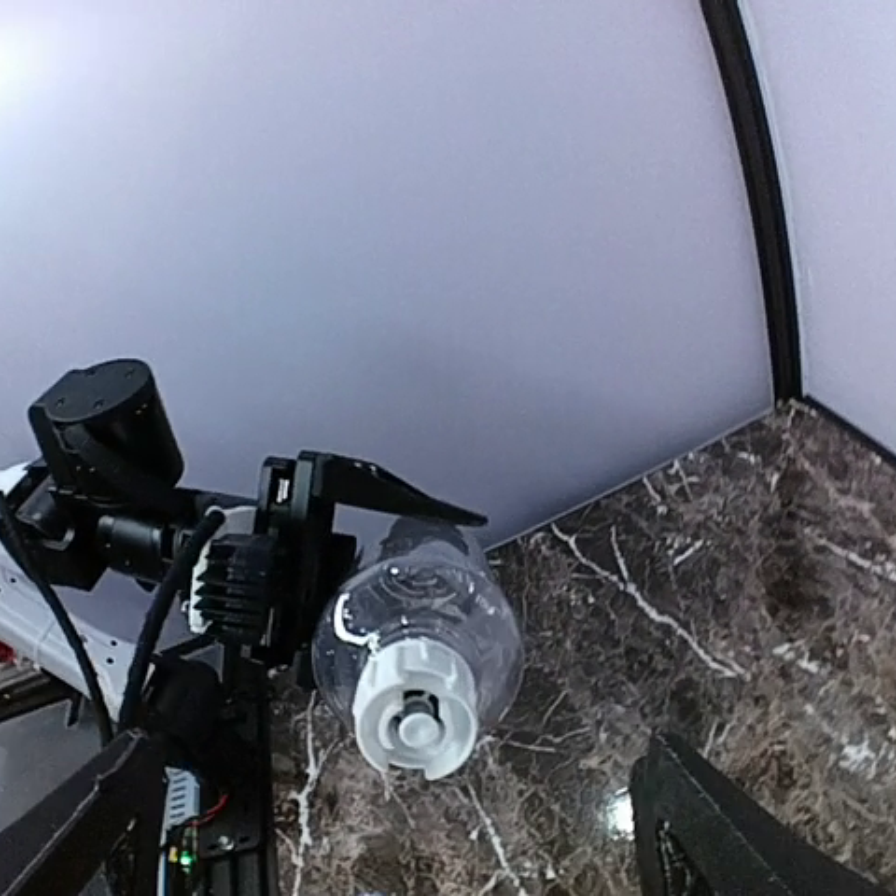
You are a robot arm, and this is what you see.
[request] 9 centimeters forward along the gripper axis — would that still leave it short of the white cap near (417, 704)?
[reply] no
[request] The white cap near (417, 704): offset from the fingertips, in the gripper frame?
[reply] right by 0.4 centimeters, down by 3.4 centimeters, forward by 4.6 centimeters
